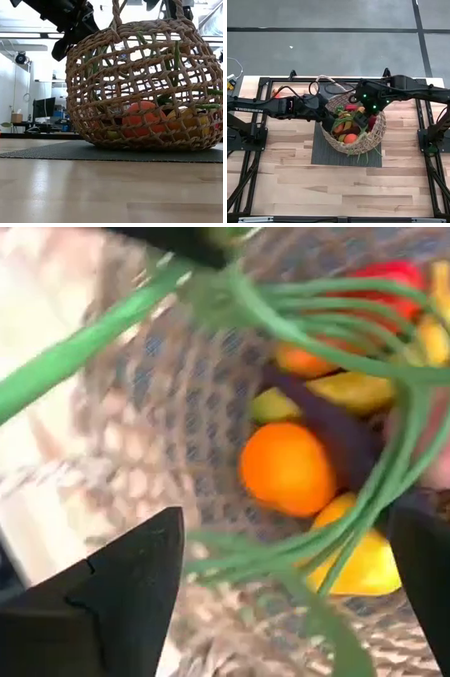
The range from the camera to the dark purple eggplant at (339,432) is 28.2 cm.
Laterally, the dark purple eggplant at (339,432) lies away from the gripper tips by 4.8 cm right.
